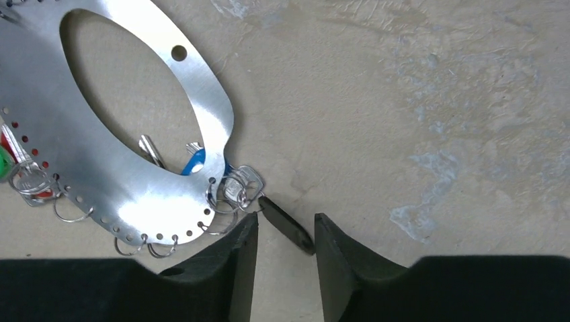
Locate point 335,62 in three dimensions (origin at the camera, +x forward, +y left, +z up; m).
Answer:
(0.175, -0.027, 0.062)

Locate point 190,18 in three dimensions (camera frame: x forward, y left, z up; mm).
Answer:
(173, 60, 88)

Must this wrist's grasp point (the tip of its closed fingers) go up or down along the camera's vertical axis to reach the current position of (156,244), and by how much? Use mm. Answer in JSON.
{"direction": "down", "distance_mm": 25}

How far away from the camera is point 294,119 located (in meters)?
0.179

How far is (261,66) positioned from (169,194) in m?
0.097

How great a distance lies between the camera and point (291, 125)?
0.179 metres

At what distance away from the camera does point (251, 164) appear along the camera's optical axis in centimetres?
18.2

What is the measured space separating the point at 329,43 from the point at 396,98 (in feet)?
0.170

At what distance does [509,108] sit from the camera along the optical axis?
177 millimetres

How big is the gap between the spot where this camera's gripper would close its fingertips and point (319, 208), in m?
0.041

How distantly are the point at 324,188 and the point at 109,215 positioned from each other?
138 millimetres

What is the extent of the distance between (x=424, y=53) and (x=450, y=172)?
75 millimetres

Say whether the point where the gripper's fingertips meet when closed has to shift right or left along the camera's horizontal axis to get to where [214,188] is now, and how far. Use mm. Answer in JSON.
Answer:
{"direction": "left", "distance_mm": 45}

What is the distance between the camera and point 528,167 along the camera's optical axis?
180mm

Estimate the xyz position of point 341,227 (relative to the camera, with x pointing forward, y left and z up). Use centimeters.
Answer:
(18.6, -3.2, -4.0)

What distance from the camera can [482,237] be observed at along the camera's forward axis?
185 millimetres

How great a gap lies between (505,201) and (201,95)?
0.656ft

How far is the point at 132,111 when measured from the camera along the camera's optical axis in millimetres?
179

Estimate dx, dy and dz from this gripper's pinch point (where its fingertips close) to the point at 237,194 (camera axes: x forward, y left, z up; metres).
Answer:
(0.035, 0.031, 0.008)

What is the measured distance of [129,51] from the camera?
0.175 meters

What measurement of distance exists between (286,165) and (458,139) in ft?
0.353

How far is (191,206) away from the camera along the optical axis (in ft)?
0.599
